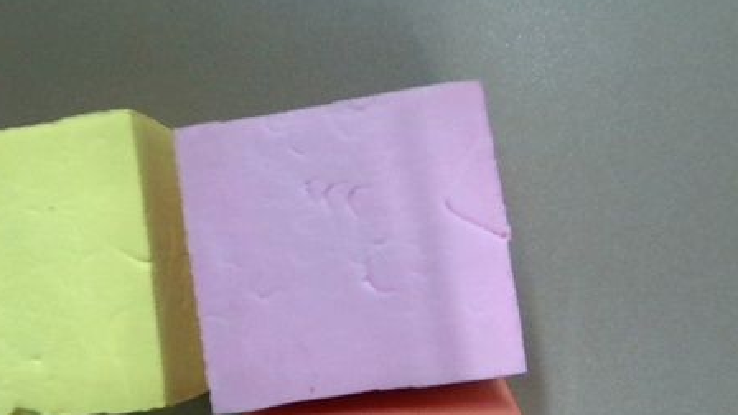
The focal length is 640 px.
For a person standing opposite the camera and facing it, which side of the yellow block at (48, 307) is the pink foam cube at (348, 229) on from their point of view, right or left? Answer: Left.
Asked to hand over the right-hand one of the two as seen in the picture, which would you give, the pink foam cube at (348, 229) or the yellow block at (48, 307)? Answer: The pink foam cube.
